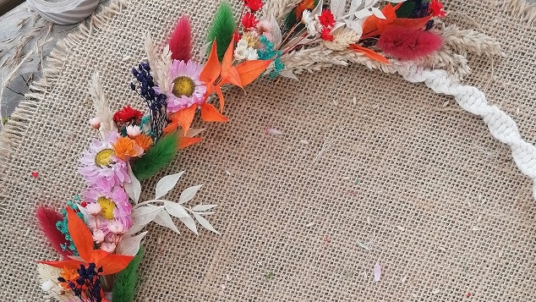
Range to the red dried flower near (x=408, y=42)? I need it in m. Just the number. 0.459
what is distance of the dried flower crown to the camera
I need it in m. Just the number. 0.466
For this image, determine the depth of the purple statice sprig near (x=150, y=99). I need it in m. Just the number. 0.438
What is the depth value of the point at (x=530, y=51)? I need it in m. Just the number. 0.482
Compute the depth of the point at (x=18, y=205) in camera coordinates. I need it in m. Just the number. 0.480
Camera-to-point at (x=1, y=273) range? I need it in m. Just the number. 0.479
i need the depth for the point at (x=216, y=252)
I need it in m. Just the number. 0.484
